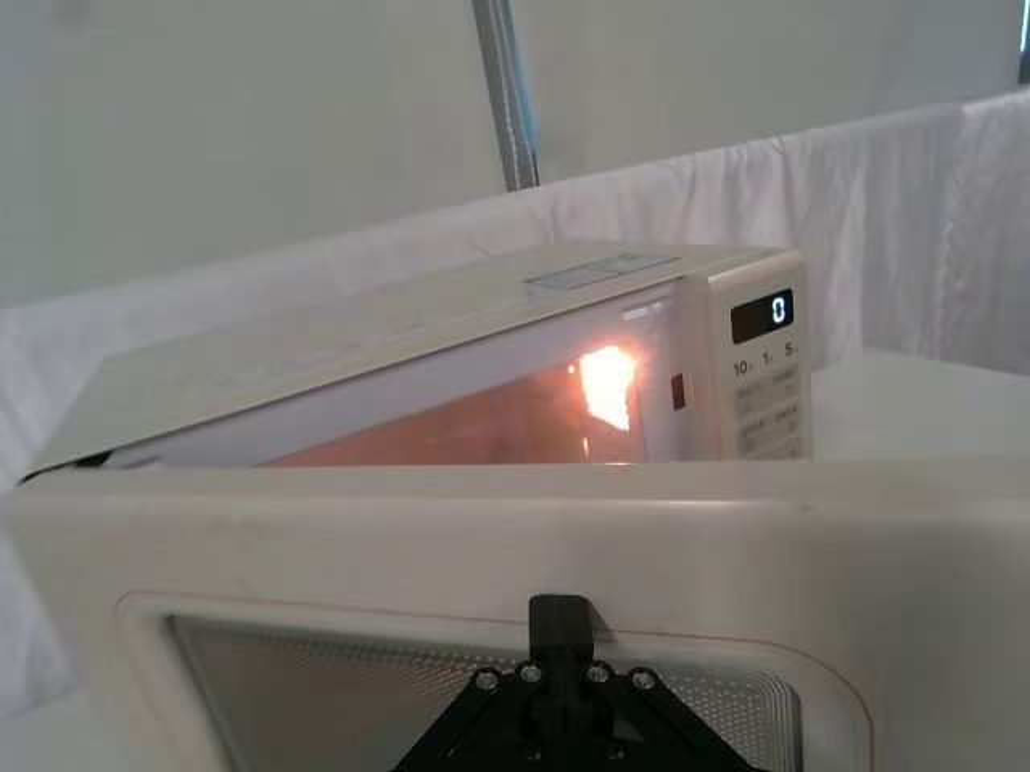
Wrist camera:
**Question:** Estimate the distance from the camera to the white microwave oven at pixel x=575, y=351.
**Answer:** About 0.339 m

